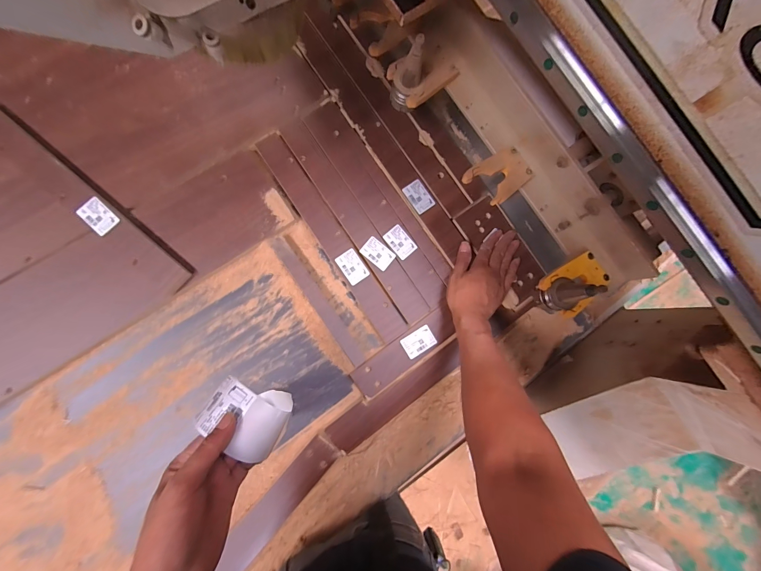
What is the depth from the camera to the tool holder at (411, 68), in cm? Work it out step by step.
Opposite edges: (399, 110), (450, 63)
True size across the view ≈ 10.4 cm
Size in the image = √((450 - 399)² + (110 - 63)²) = 69 px
Focal length ≈ 320 px
Depth = focal length × true size / size in the image = 320 × 10.4 / 69 = 48.2 cm
